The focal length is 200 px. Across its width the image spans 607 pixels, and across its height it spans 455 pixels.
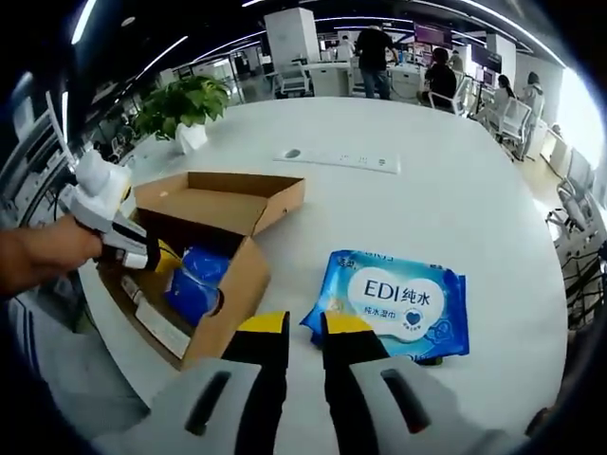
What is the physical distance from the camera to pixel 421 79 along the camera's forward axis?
179.1 cm

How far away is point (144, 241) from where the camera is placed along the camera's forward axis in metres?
0.209

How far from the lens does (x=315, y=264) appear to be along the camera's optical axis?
0.264 meters

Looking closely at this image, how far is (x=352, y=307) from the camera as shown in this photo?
182mm

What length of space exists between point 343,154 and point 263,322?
1.373ft

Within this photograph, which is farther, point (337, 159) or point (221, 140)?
point (221, 140)

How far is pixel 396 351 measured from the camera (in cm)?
14.6

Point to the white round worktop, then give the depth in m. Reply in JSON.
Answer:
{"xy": [436, 180], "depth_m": 0.337}

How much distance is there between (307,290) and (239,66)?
258.55 inches

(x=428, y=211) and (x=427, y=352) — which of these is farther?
(x=428, y=211)

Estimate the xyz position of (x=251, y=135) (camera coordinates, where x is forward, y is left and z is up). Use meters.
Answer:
(0.616, 0.176, 0.302)

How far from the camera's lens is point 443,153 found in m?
0.404

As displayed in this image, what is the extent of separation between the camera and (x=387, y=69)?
6.108 ft

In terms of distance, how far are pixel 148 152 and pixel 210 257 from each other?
44.50 inches

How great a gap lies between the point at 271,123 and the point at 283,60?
511.1cm

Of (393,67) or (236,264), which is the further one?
(393,67)

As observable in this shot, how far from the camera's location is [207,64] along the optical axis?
4.234 m

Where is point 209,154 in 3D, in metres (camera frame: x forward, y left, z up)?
(0.580, 0.312, 0.231)
